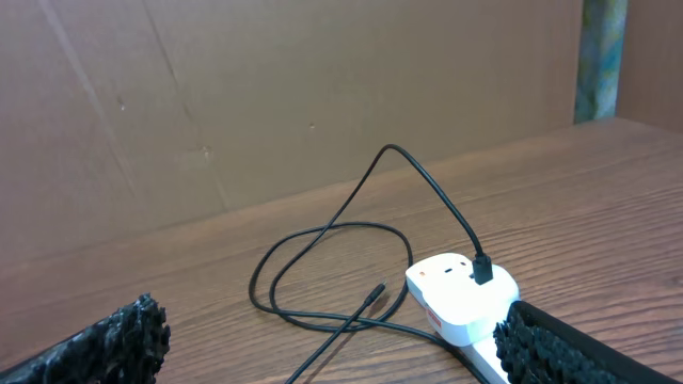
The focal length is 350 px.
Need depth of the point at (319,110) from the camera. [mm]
It's roughly 594mm from the lens.

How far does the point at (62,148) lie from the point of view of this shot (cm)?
Its depth is about 58cm.

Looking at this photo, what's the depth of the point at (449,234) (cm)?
Approximately 43cm.

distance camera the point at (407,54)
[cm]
Estimated at 57cm.

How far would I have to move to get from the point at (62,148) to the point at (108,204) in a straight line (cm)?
12cm or so.

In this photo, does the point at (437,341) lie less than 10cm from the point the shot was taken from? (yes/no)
No

